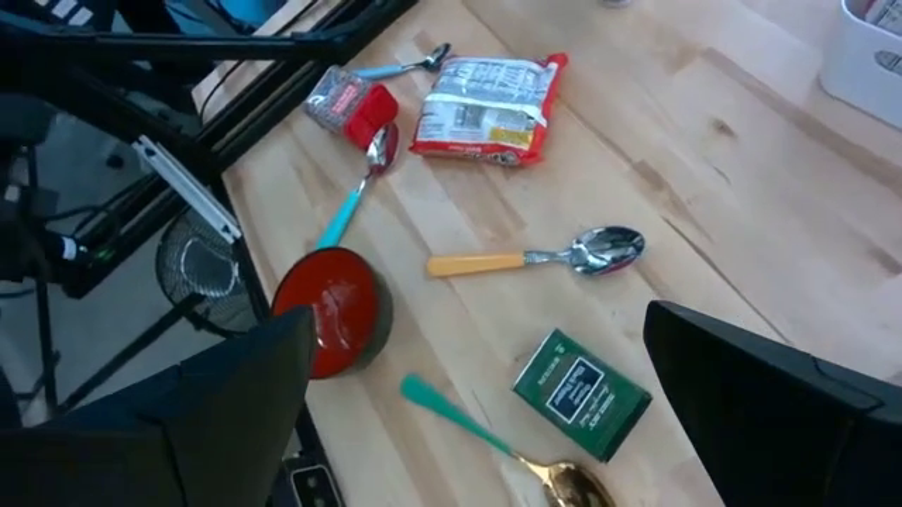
Question: From the viewpoint of someone looking back toward the camera, is the white bin near (863, 54) on their right or left?
Answer: Left.

Question: If the camera pans right, will the white bin near (863, 54) drift toward the middle of the frame?
Answer: Yes.

